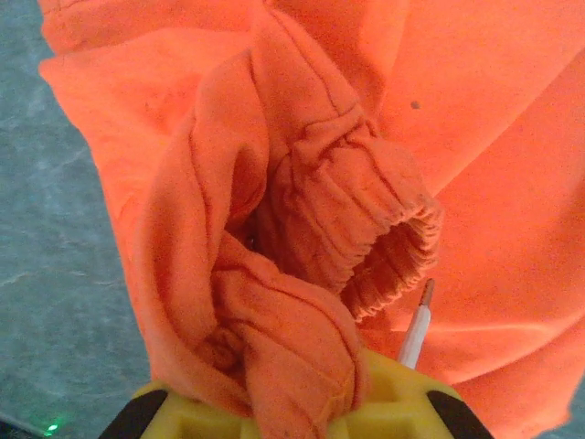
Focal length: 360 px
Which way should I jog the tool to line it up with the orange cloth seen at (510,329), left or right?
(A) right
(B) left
A
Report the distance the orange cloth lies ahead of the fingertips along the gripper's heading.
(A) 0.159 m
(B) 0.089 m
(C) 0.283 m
B
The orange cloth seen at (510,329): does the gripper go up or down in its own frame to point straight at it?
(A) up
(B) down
B
